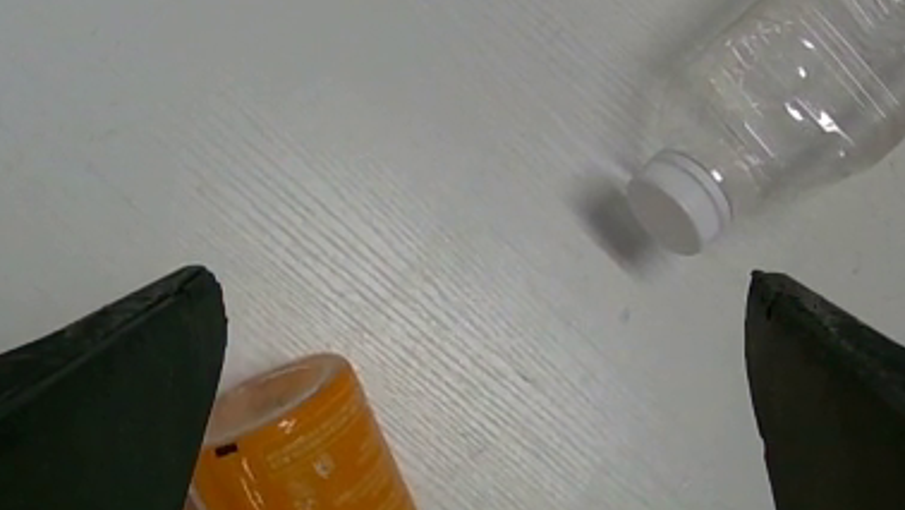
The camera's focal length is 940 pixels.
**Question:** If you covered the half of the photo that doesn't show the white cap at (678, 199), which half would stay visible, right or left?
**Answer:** right

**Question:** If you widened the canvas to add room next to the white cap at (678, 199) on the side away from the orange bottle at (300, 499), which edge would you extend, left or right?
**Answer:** right

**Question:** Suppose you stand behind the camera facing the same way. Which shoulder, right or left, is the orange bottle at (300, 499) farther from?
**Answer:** right

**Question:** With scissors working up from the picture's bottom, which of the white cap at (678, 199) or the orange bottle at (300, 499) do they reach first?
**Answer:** the orange bottle

